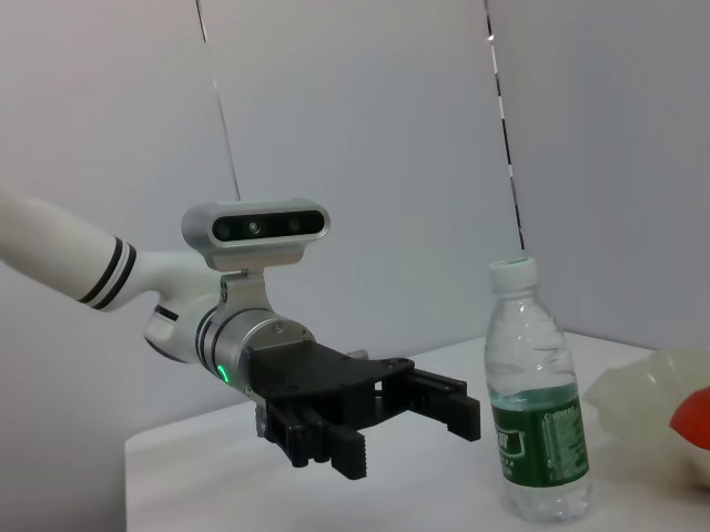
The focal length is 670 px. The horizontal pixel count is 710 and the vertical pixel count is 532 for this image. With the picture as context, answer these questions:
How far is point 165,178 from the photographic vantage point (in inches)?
33.37

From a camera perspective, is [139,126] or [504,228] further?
[504,228]

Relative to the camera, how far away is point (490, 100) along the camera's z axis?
38.15 inches

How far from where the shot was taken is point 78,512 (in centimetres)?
83.2

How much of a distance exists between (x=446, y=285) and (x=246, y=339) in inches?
23.00

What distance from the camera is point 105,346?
0.83 meters

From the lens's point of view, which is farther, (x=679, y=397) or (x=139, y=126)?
(x=139, y=126)

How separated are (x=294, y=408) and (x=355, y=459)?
0.159 feet

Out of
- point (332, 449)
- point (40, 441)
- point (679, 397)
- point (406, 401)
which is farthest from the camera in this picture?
point (40, 441)

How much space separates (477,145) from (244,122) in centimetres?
33.3

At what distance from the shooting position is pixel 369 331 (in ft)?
3.09

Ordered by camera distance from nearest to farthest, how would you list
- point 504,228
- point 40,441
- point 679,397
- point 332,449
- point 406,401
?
point 332,449, point 406,401, point 679,397, point 40,441, point 504,228

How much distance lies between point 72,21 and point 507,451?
0.70 m

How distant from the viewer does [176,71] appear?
84.4cm

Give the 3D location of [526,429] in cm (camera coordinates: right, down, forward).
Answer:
(10.7, 10.6, 44.2)

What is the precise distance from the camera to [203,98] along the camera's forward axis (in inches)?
33.66

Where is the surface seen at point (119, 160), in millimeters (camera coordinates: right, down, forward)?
(-298, -132, 830)

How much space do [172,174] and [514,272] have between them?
537 mm

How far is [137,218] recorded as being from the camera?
2.754 ft

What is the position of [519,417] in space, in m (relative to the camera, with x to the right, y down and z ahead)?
(0.103, 0.098, 0.443)

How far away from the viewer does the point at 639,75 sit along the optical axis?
718 mm

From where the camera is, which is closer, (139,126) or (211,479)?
(211,479)

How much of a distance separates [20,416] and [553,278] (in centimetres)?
70.4
